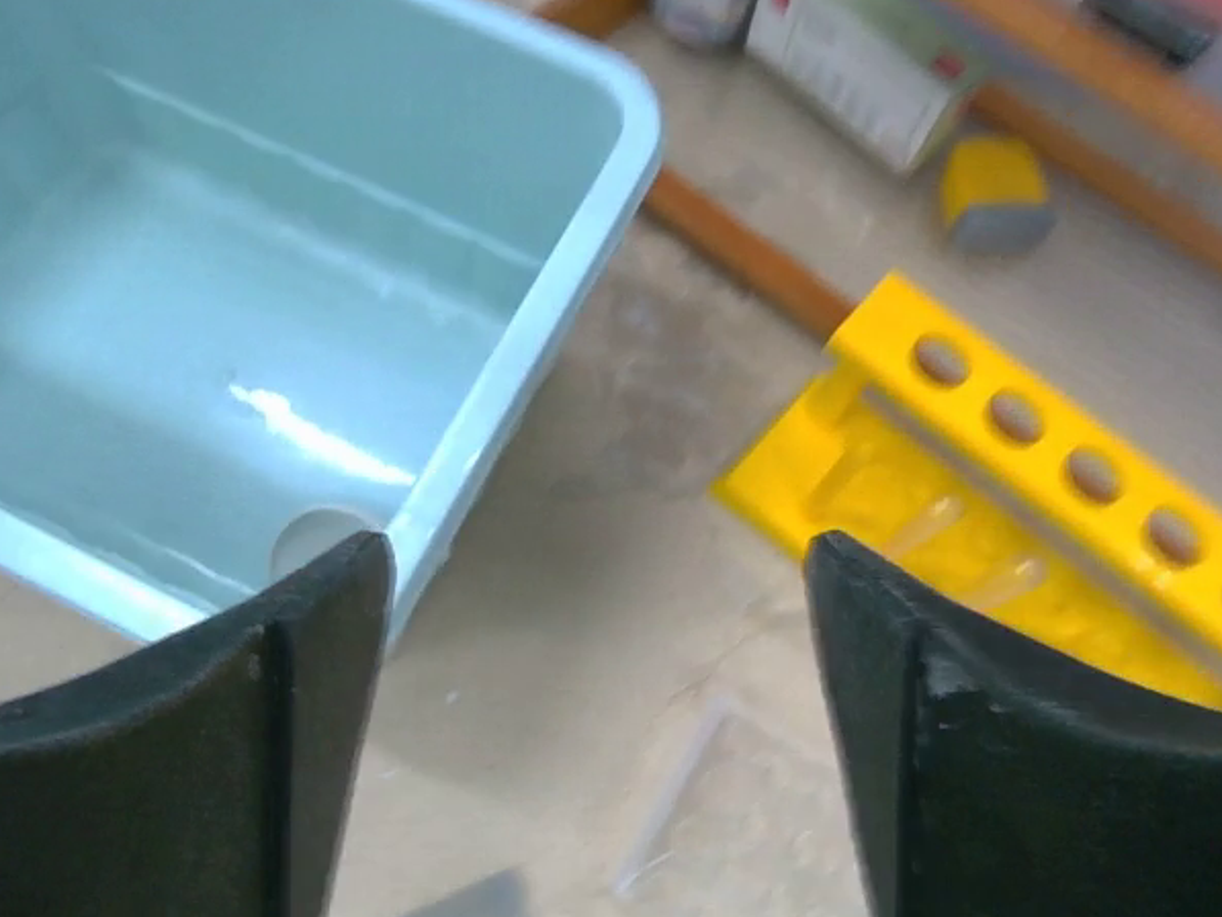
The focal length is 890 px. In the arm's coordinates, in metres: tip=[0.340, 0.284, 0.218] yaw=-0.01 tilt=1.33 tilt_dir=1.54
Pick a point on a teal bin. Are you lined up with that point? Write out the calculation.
Teal bin: at (179, 209)
Where the gripper would land, going straight down: (559, 727)
Error right in the picture: about -0.180 m
Error up in the picture: about 0.224 m
Picture right, in the arm's axes = (cos(yaw), sin(yaw)) = (cos(-0.01), sin(-0.01)) = (1.000, -0.010)
Picture up, in the arm's axes = (-sin(yaw), cos(yaw)) = (0.010, 1.000)
Move = error right * picture right + error up * picture up = -0.180 * (1.000, -0.010) + 0.224 * (0.010, 1.000) = (-0.178, 0.226) m
Goal = tip + move = (0.340, 0.284) + (-0.178, 0.226) = (0.162, 0.510) m
Distance to move = sqrt((-0.178)^2 + 0.226^2) = 0.288 m
Lined up (within 0.02 m)? 0.288 >= 0.02, so no
